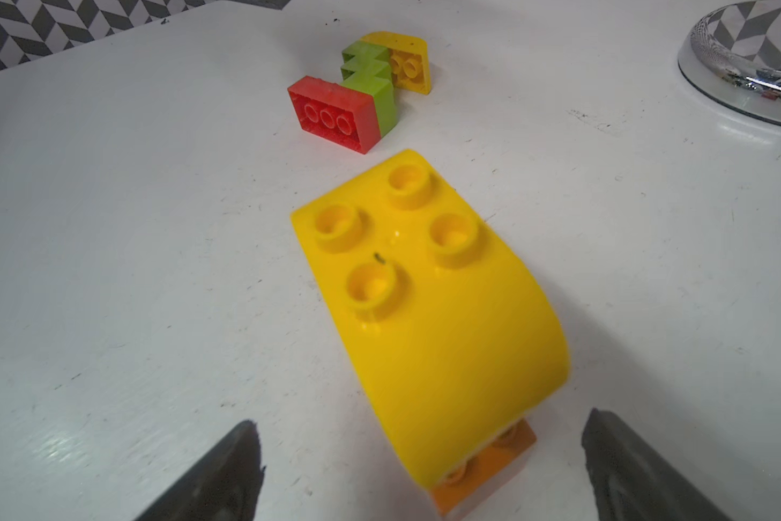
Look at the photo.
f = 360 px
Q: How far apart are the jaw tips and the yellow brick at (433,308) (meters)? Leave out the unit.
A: 0.045
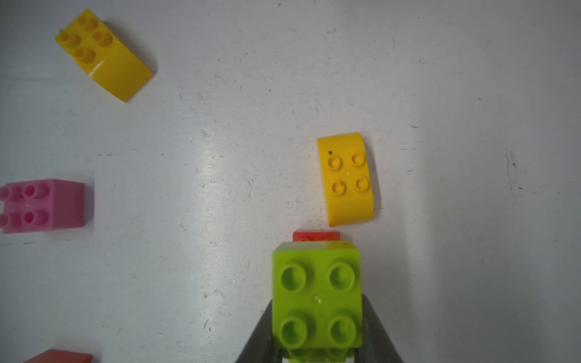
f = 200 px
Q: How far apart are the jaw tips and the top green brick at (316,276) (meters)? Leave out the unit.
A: 0.031
